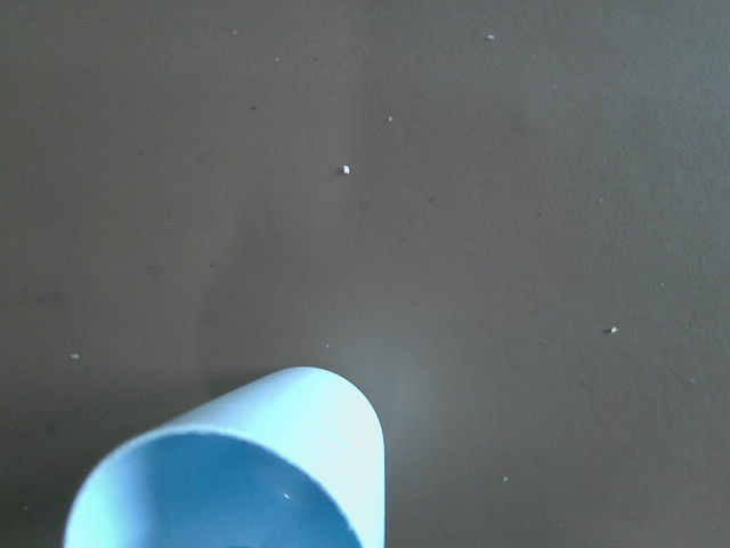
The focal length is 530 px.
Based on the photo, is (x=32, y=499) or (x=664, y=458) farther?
(x=32, y=499)

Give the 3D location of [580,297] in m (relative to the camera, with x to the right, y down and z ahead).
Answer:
(0.074, 0.009, 0.183)

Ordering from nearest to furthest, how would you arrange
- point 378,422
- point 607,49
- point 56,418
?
1. point 607,49
2. point 378,422
3. point 56,418

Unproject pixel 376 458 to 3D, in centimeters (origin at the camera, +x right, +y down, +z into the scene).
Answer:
(0.3, 6.1, 17.2)

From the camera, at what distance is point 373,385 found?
0.20 m

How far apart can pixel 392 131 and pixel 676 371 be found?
5.07 inches

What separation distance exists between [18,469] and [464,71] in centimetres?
24.3

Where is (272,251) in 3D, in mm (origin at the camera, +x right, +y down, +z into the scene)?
(-35, -8, 198)

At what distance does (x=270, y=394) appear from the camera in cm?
15.3

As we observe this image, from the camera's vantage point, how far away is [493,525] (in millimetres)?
197

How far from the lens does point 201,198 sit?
7.87 inches

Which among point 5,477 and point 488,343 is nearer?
point 488,343

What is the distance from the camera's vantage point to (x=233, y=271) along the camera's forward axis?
0.20 m

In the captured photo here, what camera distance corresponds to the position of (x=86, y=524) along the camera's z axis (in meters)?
0.13

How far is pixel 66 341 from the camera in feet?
0.71

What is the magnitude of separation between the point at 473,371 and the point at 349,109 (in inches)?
4.11

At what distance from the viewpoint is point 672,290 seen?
179mm

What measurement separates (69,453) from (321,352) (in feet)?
0.39

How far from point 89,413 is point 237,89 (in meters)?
0.14

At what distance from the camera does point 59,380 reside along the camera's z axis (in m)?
0.22

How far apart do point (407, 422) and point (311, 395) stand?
0.05 metres

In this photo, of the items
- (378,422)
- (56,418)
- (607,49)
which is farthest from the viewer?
(56,418)
